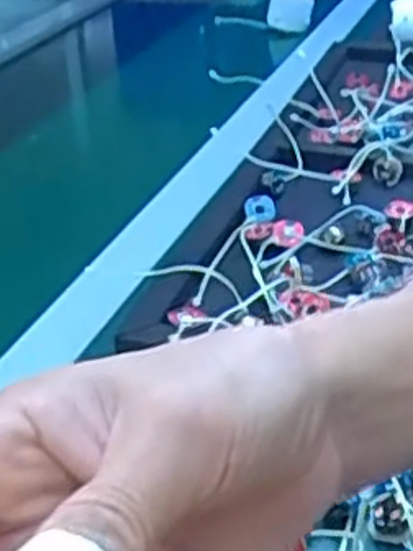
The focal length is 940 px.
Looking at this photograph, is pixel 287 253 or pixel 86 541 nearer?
pixel 86 541

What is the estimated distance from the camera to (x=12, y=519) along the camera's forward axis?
0.643ft

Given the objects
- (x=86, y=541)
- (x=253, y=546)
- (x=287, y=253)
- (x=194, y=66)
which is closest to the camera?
(x=86, y=541)

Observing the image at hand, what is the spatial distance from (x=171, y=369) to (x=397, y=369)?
82 millimetres

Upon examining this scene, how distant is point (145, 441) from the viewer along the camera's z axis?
186 millimetres

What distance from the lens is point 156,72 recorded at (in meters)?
1.162

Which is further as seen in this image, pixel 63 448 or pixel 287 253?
pixel 287 253

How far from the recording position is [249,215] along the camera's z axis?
63.1 cm

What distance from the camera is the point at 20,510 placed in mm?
196

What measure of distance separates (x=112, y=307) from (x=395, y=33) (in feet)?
1.712

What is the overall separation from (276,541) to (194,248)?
1.229ft

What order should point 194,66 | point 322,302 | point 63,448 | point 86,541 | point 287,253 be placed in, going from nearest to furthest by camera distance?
point 86,541
point 63,448
point 322,302
point 287,253
point 194,66

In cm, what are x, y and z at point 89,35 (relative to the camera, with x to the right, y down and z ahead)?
(-15.2, -31.3, 122.1)

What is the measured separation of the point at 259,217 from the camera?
0.629m

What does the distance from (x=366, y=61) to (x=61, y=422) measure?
0.782 m

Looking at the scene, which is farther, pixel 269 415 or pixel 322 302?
pixel 322 302

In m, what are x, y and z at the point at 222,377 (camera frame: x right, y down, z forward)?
(0.003, 0.022, 0.203)

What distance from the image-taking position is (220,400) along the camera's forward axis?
0.198m

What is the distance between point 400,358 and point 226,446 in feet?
0.275

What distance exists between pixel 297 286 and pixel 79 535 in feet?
1.217

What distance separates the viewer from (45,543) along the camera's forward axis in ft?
0.571

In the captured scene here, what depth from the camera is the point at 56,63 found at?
44.69 inches

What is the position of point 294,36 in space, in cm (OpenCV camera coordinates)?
(10.3, -28.3, 109.3)
